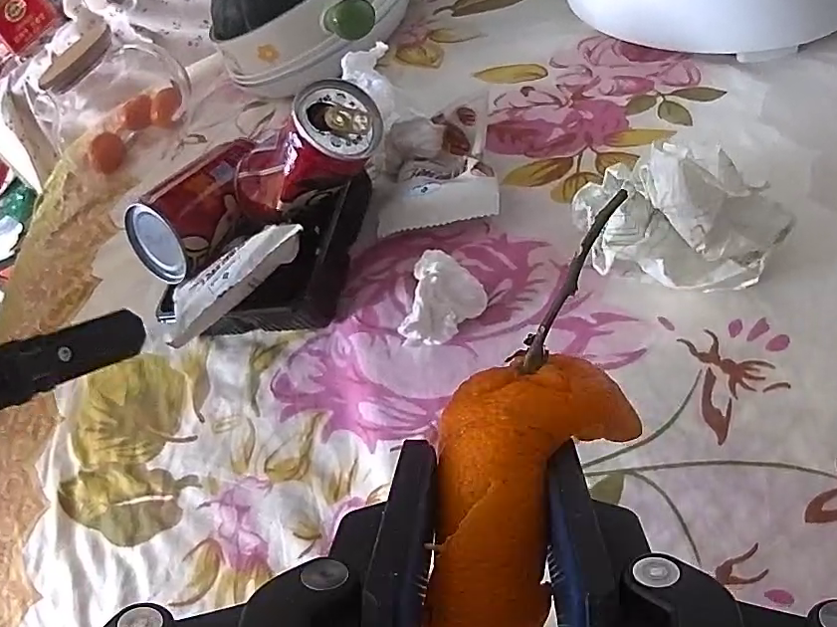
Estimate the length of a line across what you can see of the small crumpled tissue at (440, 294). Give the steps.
Real span ≈ 4.0 cm
Edges: (401, 334), (466, 268)
Span in pixels = √((466 − 401)² + (334 − 268)²) = 93 px
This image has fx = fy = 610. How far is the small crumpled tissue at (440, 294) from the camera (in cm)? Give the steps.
Depth = focal length × real span / span in pixels = 610 × 4.0 / 93 = 26.2 cm
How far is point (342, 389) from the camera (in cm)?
28.1
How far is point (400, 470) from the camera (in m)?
0.11
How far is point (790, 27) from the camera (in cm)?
29.8
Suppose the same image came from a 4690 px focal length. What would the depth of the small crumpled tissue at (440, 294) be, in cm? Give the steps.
Depth = focal length × real span / span in pixels = 4690 × 4.0 / 93 = 201.7 cm
